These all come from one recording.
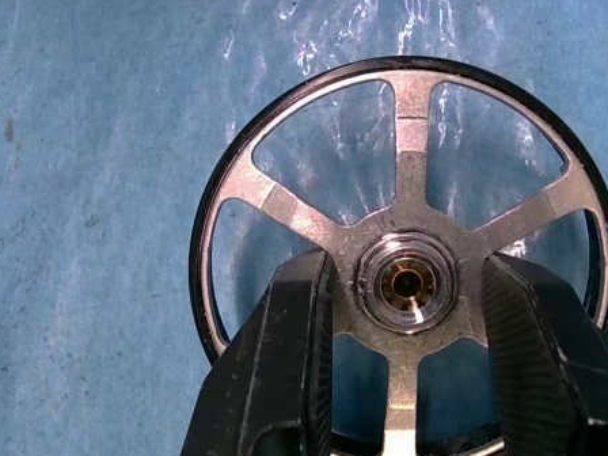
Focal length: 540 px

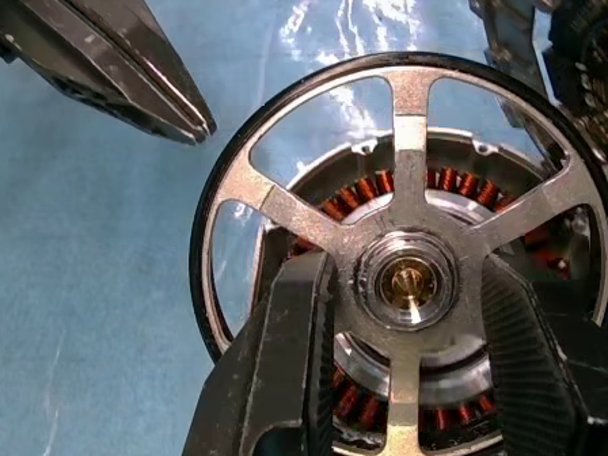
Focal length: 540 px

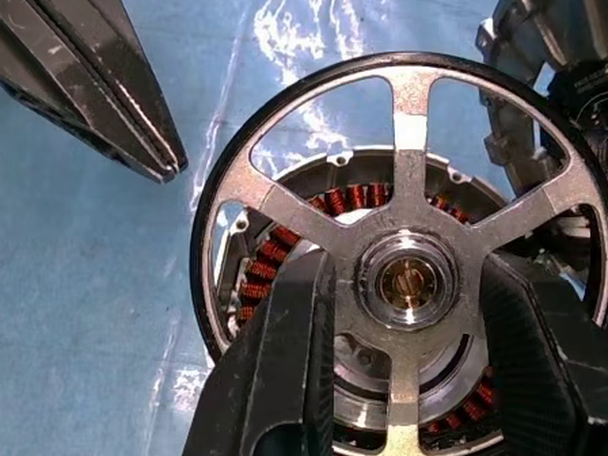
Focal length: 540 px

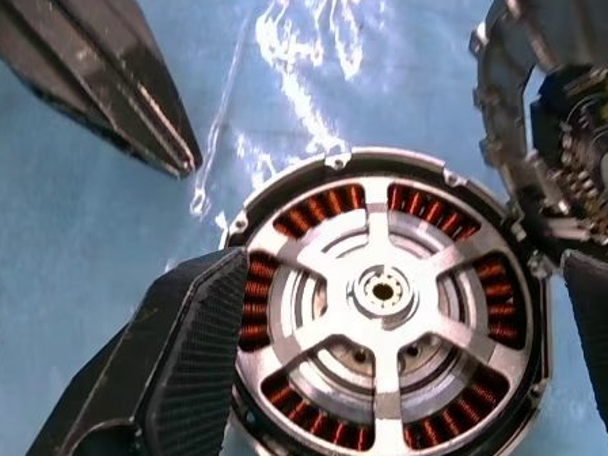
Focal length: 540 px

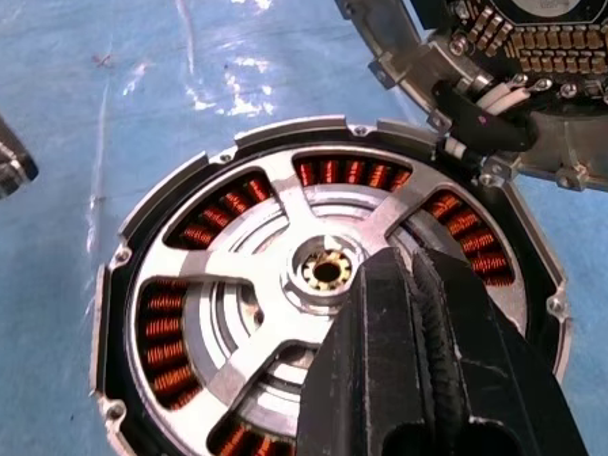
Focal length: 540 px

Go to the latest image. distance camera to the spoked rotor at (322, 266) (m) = 0.111
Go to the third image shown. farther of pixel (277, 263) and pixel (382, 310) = pixel (277, 263)
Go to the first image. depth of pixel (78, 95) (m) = 0.155
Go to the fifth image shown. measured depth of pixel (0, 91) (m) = 0.213
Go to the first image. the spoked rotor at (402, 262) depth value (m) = 0.093
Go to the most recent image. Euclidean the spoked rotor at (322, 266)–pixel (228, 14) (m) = 0.160
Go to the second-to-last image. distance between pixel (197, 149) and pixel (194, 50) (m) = 0.100
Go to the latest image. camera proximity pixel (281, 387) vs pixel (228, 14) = pixel (281, 387)
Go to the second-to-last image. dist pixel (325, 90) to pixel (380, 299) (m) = 0.097
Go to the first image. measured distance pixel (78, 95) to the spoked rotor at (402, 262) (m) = 0.111
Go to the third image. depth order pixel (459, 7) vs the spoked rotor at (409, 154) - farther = pixel (459, 7)
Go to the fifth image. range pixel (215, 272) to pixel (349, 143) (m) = 0.047
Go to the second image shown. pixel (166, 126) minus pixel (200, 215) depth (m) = 0.037
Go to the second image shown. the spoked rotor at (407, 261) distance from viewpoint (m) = 0.092
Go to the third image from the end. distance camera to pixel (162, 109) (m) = 0.118
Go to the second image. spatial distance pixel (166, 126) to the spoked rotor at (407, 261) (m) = 0.073
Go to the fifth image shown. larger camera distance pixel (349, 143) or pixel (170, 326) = pixel (349, 143)
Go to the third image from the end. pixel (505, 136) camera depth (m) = 0.130
